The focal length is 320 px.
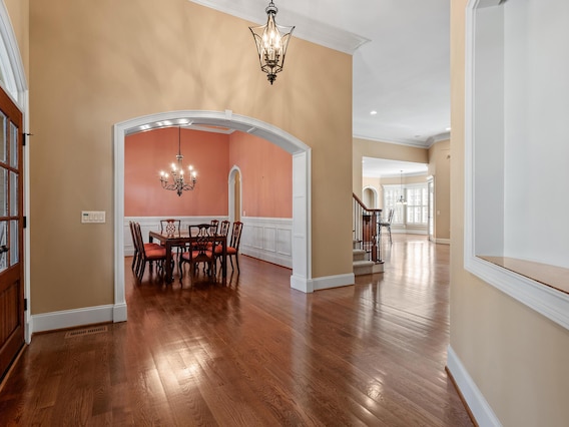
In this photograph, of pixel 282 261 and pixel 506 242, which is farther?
pixel 282 261

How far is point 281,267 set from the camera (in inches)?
283

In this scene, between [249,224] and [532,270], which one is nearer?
[532,270]

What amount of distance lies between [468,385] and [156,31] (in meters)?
4.61

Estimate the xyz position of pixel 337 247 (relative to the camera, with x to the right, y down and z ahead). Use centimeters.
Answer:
(85, 55, 525)

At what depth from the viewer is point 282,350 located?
113 inches

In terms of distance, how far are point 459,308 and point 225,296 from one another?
3.19 meters

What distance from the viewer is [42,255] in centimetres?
331

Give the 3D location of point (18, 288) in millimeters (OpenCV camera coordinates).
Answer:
(-2399, 673, 2876)

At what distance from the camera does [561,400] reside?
1.14 m

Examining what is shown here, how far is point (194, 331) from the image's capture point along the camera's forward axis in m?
3.32

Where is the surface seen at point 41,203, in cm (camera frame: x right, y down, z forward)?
(-252, -10, 330)

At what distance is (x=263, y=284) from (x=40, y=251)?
3.18 metres

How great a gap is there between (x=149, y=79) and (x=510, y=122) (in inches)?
144

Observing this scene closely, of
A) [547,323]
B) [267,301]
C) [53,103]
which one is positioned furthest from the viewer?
[267,301]

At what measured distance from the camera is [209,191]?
977cm

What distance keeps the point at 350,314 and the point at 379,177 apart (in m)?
15.4

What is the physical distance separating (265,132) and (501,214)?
3.33m

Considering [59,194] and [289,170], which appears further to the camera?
[289,170]

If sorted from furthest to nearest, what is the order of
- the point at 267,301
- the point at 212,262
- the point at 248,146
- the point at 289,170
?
1. the point at 248,146
2. the point at 289,170
3. the point at 212,262
4. the point at 267,301

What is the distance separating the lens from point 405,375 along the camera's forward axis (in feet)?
8.00

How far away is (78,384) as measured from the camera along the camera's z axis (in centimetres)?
231

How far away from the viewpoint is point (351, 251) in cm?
541
